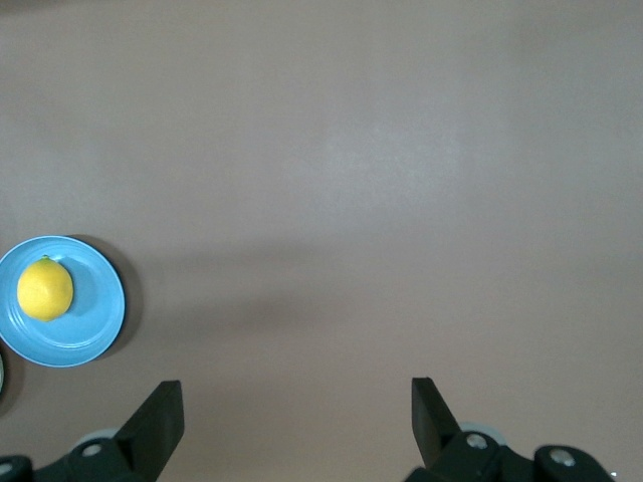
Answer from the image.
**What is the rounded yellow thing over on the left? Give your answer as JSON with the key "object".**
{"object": "lemon"}

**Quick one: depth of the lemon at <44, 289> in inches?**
about 20.7 inches

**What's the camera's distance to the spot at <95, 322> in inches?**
about 22.7 inches

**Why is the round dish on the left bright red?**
It isn't red; the round dish is blue.

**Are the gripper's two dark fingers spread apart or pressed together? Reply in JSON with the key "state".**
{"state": "spread apart"}

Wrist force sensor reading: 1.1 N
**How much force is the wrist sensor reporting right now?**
1.1 N

